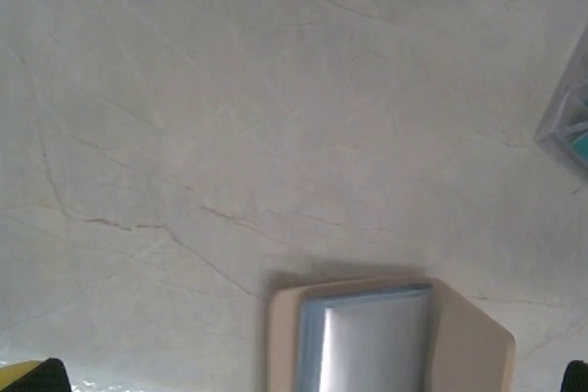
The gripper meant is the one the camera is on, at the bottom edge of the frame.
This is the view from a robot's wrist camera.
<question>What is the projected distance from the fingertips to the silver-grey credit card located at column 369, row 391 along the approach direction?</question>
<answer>It's 9.7cm.</answer>
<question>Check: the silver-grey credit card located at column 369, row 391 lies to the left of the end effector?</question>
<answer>Nope.</answer>
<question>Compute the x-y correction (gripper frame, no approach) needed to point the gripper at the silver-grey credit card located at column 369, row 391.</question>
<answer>Go 2.6cm to the right and 10.5cm down.</answer>
